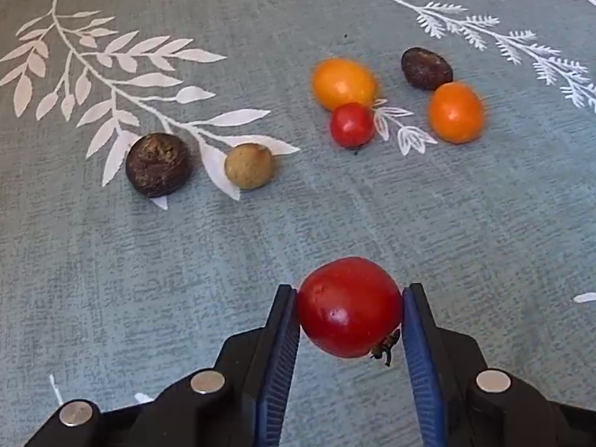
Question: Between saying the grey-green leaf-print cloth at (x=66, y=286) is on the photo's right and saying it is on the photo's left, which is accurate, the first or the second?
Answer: the second

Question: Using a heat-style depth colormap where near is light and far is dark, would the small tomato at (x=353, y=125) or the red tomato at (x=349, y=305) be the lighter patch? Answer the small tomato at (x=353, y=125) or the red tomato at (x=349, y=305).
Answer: the red tomato

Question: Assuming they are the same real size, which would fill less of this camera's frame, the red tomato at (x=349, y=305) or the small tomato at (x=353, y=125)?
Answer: the small tomato

